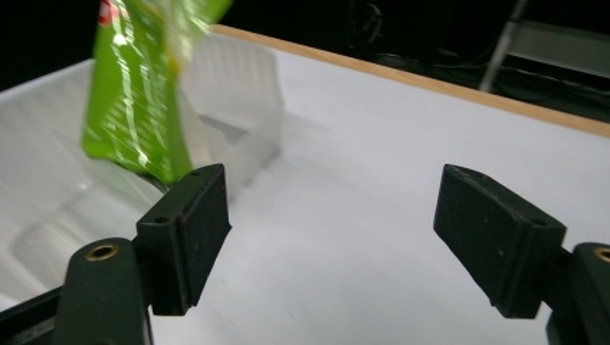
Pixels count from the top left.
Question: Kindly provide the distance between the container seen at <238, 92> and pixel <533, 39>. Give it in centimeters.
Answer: 149.3 centimeters or so.

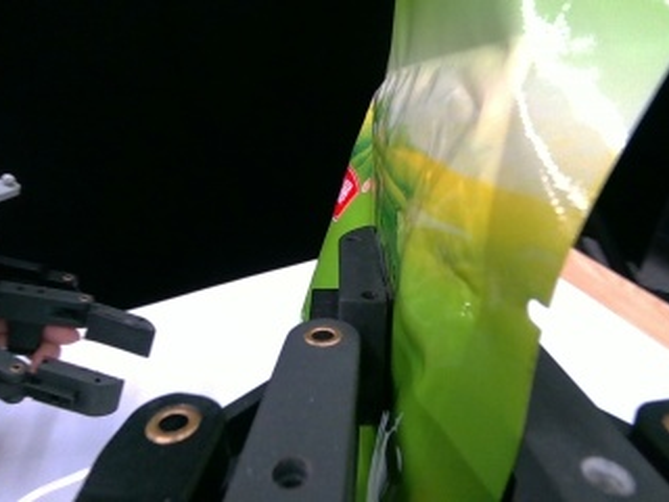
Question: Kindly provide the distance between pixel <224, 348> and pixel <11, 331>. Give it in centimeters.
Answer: 15.6 centimeters or so.

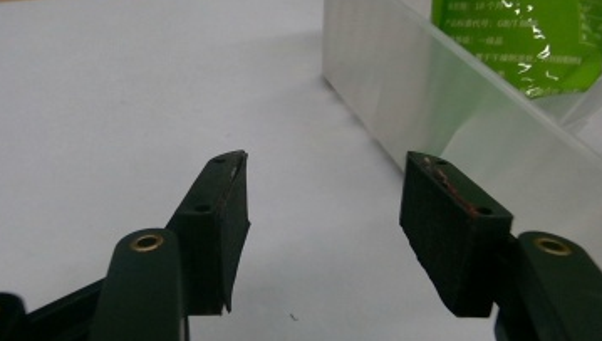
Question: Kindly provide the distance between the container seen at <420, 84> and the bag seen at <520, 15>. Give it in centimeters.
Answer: 6.8 centimeters or so.

